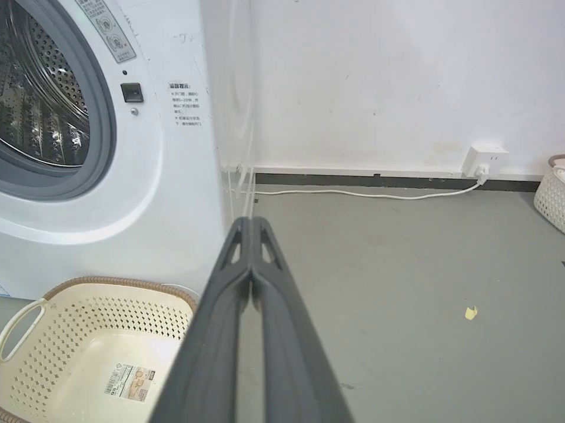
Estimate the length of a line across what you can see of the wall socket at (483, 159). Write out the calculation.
Physical size ≈ 11.6 cm
Edges: (465, 159), (506, 161)
Size in pixels = sqrt((506 - 465)^2 + (161 - 159)^2) = 41 px
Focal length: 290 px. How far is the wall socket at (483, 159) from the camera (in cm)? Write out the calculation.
Depth = focal length * physical size / size in pixels = 290 * 11.6 / 41 = 82.0 cm
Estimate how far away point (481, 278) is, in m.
0.67
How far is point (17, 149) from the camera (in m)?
0.52
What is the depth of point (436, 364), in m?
0.53
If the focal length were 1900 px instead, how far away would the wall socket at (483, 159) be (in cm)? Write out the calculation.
Depth = focal length * physical size / size in pixels = 1900 * 11.6 / 41 = 537.6 cm
